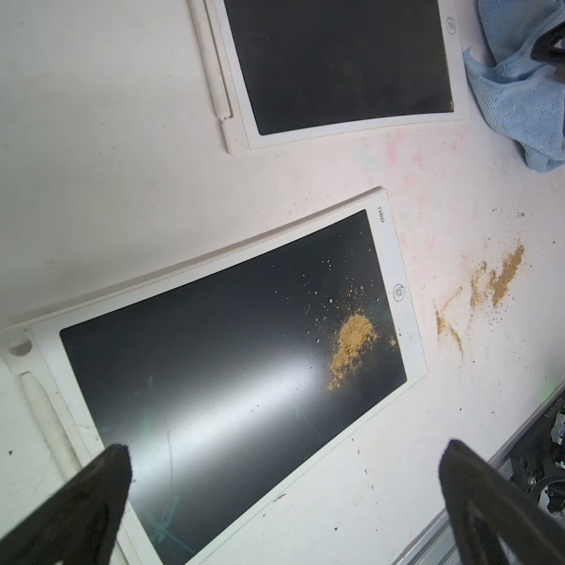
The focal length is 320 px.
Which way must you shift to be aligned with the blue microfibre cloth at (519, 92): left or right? Looks like right.
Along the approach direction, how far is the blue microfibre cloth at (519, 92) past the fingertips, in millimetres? The blue microfibre cloth at (519, 92) is 286 millimetres ahead.
